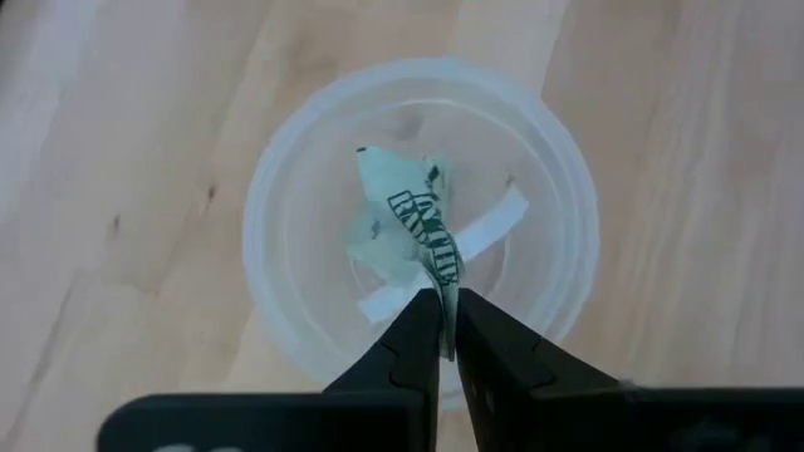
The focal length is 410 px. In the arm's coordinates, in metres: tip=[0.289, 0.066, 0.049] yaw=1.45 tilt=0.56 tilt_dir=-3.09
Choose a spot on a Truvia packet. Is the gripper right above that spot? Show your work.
Truvia packet: at (408, 226)
Where the gripper would land: (446, 304)
Offset right in the picture ≈ -0.008 m
Offset up in the picture ≈ 0.019 m
Picture right, in the arm's axes = (cos(yaw), sin(yaw)) = (cos(1.45), sin(1.45)) = (0.121, 0.993)
Picture up, in the arm's axes = (-sin(yaw), cos(yaw)) = (-0.993, 0.121)
Move = offset right × picture right + offset up × picture up = -0.008 × (0.121, 0.993) + 0.019 × (-0.993, 0.121) = (-0.020, -0.006) m
Target = tip + move = (0.289, 0.066) + (-0.020, -0.006) = (0.269, 0.060) m
Length of the move = √((-0.020)² + (-0.006)²) = 0.021 m
Lined up (within 0.02 m)? 0.021 ≥ 0.02, so no
